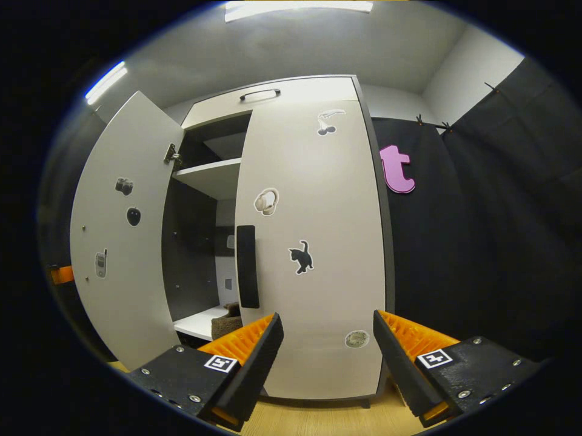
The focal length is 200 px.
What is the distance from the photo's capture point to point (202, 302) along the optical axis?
52.7 cm

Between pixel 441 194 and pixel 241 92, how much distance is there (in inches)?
35.82

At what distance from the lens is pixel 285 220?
31.5cm

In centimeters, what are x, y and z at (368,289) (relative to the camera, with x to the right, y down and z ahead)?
(11.6, 12.6, 26.3)

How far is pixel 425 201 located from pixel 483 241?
34.6 cm

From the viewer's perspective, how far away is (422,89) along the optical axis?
1.305 metres

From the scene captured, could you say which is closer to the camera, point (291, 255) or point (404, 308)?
point (291, 255)

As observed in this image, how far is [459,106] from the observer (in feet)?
2.774

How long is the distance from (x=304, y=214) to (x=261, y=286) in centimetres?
15.3

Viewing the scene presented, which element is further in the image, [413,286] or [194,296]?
[413,286]

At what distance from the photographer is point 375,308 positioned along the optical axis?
0.253 meters

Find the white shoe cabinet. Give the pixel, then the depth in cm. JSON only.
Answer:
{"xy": [298, 91], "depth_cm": 40.3}

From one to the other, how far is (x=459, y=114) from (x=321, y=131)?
1.579 m

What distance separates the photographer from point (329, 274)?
281 millimetres

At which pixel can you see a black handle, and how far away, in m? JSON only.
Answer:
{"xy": [247, 266], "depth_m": 0.284}

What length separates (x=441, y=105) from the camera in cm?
108.6

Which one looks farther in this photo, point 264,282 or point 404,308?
point 404,308

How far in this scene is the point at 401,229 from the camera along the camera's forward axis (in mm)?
690

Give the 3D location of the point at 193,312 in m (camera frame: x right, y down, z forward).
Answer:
(-0.310, 0.313, 0.468)
